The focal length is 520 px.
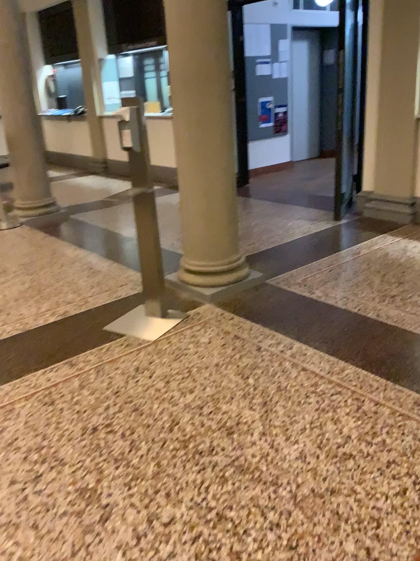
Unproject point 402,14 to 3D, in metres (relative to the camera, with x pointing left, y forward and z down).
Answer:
(-1.70, 4.51, -2.34)

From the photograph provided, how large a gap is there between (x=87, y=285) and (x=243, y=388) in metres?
1.84

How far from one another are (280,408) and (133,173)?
157 centimetres

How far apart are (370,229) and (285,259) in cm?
105

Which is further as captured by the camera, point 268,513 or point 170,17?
point 170,17

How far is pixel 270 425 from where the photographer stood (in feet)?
7.39

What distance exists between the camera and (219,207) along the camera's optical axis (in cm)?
347

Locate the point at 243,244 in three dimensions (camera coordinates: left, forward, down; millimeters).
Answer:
(-291, 4481, -311)

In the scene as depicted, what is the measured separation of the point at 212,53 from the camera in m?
3.12

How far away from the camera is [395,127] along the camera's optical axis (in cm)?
478

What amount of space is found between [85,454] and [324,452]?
0.96 m

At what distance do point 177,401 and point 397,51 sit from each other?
3849 millimetres

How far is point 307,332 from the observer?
3032 millimetres

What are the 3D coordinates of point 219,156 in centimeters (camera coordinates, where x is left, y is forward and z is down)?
(-6, 332, -80)

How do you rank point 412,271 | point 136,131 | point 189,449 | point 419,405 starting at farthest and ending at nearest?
point 412,271
point 136,131
point 419,405
point 189,449

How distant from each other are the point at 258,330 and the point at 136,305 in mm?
860

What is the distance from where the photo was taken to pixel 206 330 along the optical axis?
3142 millimetres

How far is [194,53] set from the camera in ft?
10.3

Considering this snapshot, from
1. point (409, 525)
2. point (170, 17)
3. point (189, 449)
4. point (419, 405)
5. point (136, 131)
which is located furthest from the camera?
point (170, 17)

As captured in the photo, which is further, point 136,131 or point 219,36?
point 219,36

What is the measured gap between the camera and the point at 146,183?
9.93 ft

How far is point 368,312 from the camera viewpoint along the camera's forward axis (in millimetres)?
3194
